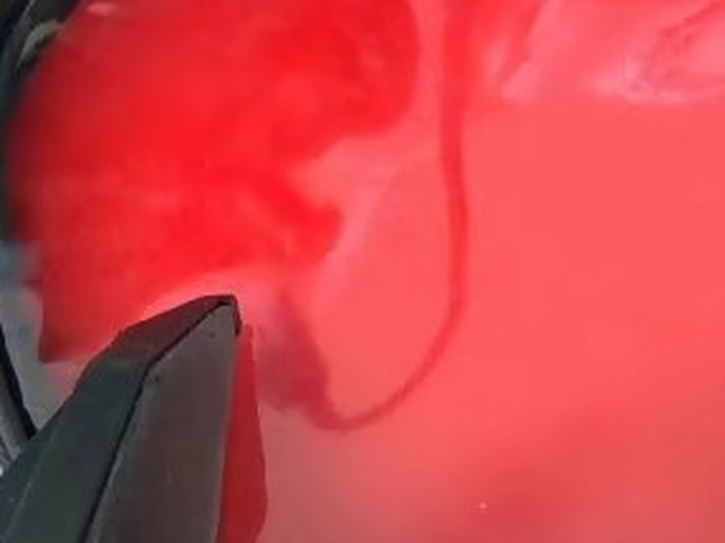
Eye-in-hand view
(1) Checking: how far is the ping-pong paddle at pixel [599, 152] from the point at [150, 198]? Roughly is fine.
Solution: 3 inches
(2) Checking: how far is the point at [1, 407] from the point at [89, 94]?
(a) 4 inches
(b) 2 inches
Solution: b
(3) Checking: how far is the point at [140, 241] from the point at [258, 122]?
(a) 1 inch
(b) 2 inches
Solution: a
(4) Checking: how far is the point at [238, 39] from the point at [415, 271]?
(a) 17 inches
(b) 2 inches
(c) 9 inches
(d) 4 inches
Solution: b
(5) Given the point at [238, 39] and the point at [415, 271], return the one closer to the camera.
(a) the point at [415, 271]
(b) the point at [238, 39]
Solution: a
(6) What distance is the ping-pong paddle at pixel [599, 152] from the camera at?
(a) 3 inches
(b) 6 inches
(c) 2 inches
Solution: b
